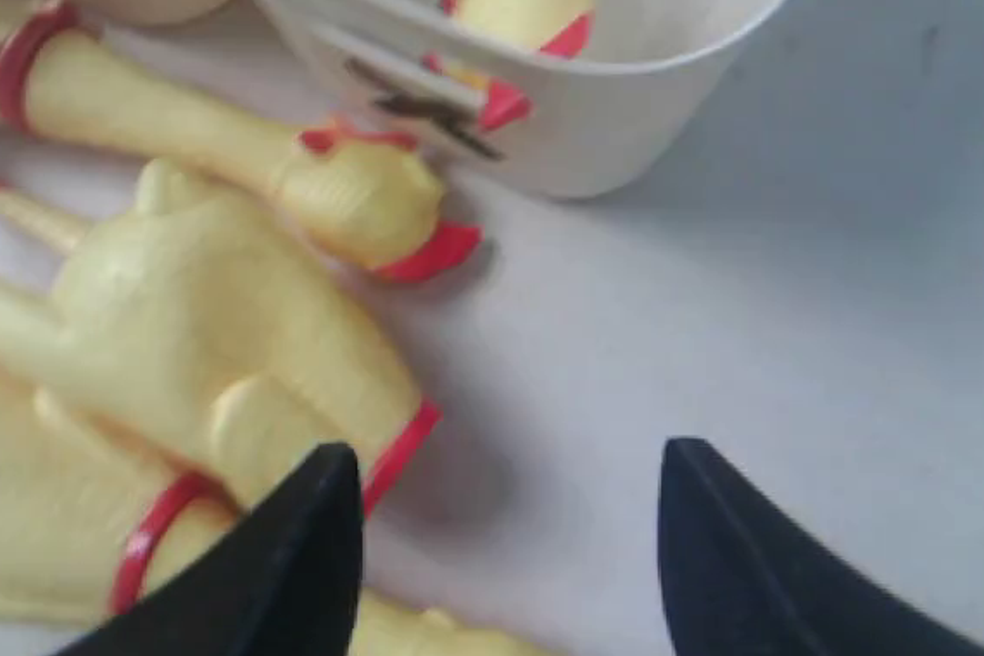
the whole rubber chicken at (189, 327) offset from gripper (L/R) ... 9 centimeters to the left
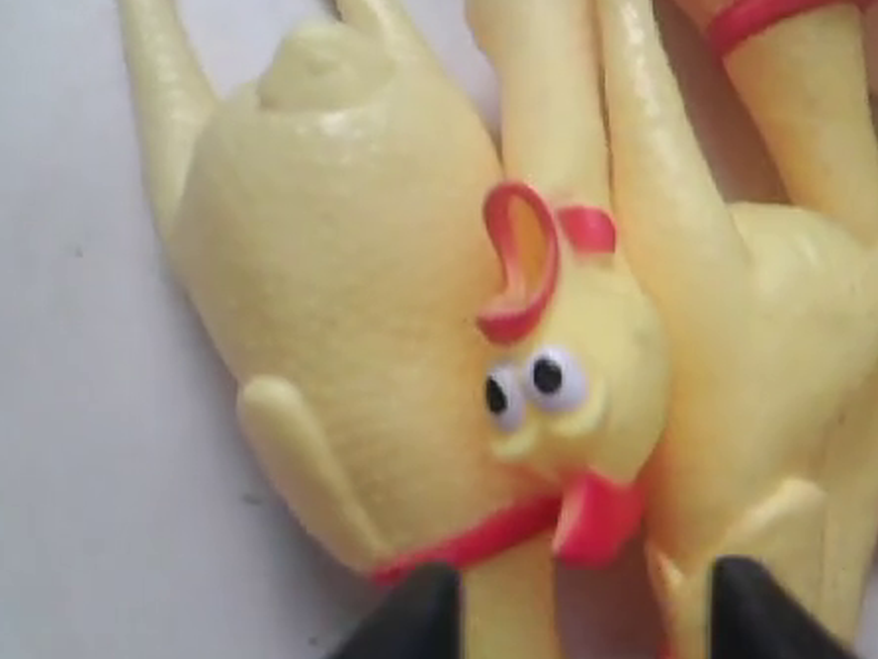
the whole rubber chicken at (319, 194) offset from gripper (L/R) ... 5 centimeters to the left
